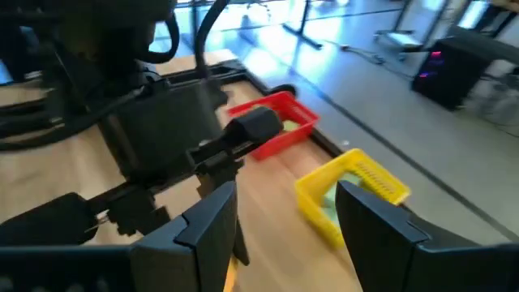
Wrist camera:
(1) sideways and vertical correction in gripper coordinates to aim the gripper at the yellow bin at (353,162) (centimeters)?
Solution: right: 14.6 centimeters; down: 13.3 centimeters
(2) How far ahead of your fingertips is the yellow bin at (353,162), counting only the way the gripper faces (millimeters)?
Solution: around 329 millimeters
